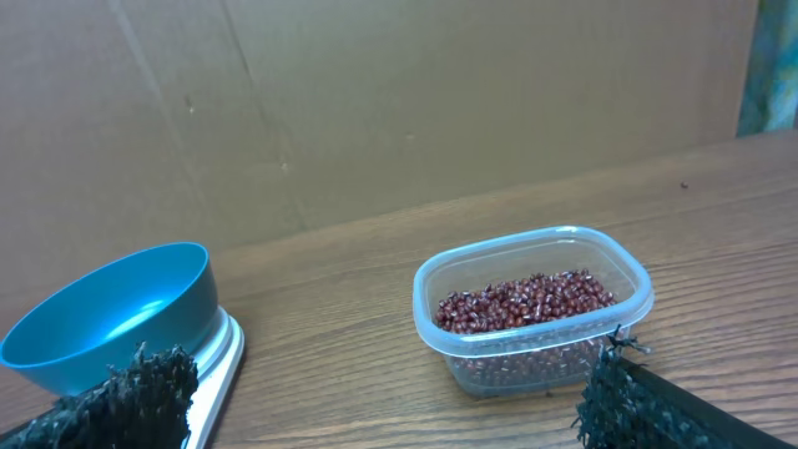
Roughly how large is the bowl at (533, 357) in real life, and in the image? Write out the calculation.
Real span ≈ 15.2 cm
Opposite edges: (419, 335), (651, 284)
Span in the image = √((651 - 419)² + (335 - 284)²) = 238 px
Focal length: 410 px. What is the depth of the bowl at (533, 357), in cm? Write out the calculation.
Depth = focal length × real span / span in the image = 410 × 15.2 / 238 = 26.2 cm
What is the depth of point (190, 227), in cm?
64.9
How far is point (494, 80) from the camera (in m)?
0.55
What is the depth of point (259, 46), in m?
0.53
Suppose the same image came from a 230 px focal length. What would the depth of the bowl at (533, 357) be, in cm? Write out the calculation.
Depth = focal length × real span / span in the image = 230 × 15.2 / 238 = 14.7 cm
